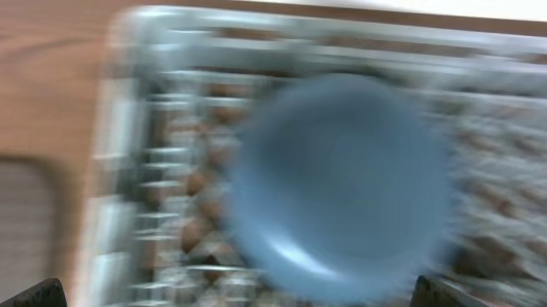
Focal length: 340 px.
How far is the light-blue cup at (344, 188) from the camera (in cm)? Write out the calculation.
True size ≈ 17.4 cm
Endpoints: (232, 186), (451, 191)
Apparent size = √((451 - 232)² + (191 - 186)²) = 219 px
Depth = focal length × true size / apparent size = 340 × 17.4 / 219 = 27.0 cm
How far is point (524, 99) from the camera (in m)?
0.37
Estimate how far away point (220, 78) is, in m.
0.36
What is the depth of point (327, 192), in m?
0.26
